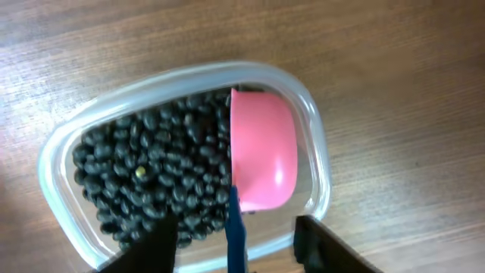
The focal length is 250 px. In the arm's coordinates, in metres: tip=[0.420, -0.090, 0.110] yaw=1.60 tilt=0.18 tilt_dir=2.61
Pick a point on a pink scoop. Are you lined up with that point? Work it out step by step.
Pink scoop: pixel (263, 135)
Going straight down, the gripper lands at: (232, 177)
Gap right in the image ≈ 0.017 m
Gap up in the image ≈ 0.023 m
Image right, in the arm's axes = (cos(yaw), sin(yaw)) = (cos(1.60), sin(1.60)) = (-0.029, 1.000)
Image up, in the arm's axes = (-sin(yaw), cos(yaw)) = (-1.000, -0.029)
Move = gap right × image right + gap up × image up = 0.017 × (-0.029, 1.000) + 0.023 × (-1.000, -0.029) = (-0.023, 0.016) m
Target = tip + move = (0.420, -0.090) + (-0.023, 0.016) = (0.397, -0.074) m
Distance to move = √((-0.023)² + 0.016²) = 0.028 m
Lined up (within 0.02 m)? 0.028 ≥ 0.02, so no
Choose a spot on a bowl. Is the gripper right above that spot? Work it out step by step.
Bowl: pixel (183, 82)
Going straight down, the gripper lands at: (232, 177)
Gap right in the image ≈ -0.024 m
Gap up in the image ≈ 0.052 m
Image right, in the arm's axes = (cos(yaw), sin(yaw)) = (cos(1.60), sin(1.60)) = (-0.029, 1.000)
Image up, in the arm's axes = (-sin(yaw), cos(yaw)) = (-1.000, -0.029)
Move = gap right × image right + gap up × image up = -0.024 × (-0.029, 1.000) + 0.052 × (-1.000, -0.029) = (-0.051, -0.026) m
Target = tip + move = (0.420, -0.090) + (-0.051, -0.026) = (0.369, -0.116) m
Distance to move = √((-0.051)² + (-0.026)²) = 0.057 m
Lined up (within 0.02 m)? 0.057 ≥ 0.02, so no
